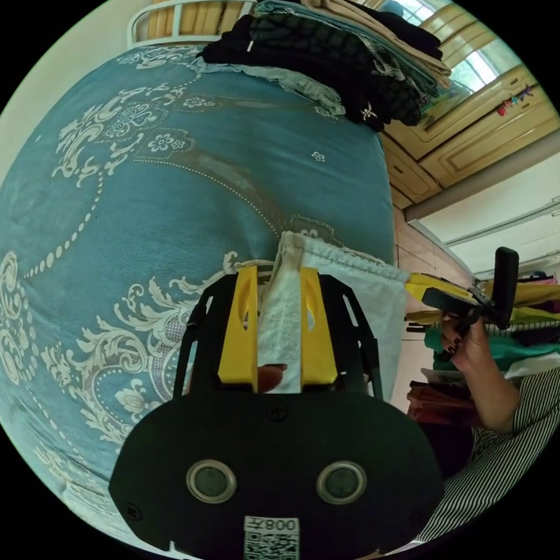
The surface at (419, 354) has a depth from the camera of 1.34m.
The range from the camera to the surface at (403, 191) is 1.20m.
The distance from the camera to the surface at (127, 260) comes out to 0.18m.
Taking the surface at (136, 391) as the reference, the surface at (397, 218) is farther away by 1.22m.
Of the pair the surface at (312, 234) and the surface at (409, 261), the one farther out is the surface at (409, 261).
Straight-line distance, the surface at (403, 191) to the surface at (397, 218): 0.26m.
